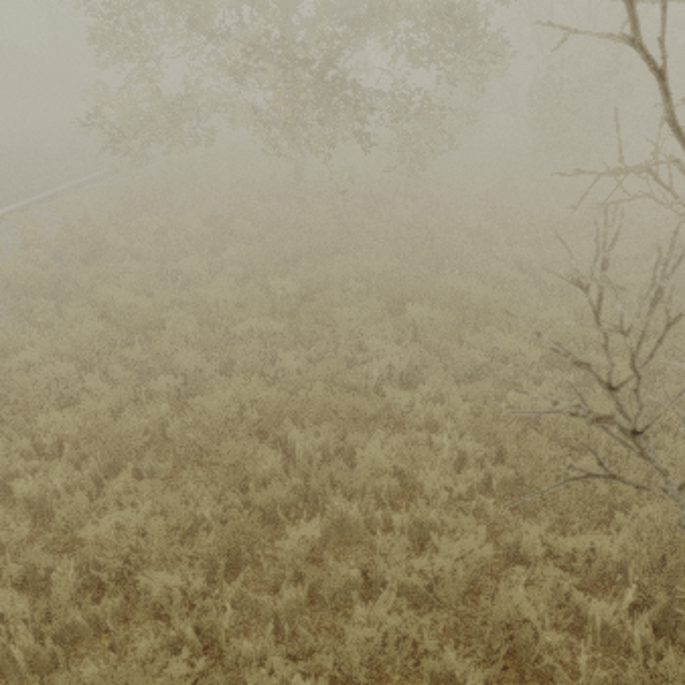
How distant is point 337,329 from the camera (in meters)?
8.89

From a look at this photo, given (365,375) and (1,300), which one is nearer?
(365,375)

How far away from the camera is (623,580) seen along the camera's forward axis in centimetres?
535

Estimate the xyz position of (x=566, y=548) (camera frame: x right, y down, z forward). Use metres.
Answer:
(1.80, 1.64, 5.18)

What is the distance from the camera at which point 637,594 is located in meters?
4.89

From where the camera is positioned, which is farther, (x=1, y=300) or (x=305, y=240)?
(x=305, y=240)

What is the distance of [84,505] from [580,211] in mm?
14050

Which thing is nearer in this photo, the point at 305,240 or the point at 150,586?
the point at 150,586

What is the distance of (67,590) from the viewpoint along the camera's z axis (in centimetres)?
492

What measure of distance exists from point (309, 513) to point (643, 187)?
1712 cm

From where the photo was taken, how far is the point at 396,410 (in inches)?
303

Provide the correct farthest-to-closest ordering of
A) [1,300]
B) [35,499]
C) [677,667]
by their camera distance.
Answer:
[1,300], [35,499], [677,667]

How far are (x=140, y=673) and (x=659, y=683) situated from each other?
328cm

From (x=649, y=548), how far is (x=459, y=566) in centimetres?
180

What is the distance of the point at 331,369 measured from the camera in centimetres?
794

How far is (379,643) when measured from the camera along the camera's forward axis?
14.7ft

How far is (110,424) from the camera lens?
6.39 meters

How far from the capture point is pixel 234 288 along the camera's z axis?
1047 cm

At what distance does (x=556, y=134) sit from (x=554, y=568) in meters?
20.7

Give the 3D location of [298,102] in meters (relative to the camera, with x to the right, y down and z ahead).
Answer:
(-0.88, -4.98, 13.28)

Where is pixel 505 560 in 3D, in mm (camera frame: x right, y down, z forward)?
(1422, 1876, 5623)

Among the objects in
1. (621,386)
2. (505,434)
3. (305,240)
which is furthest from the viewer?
(305,240)
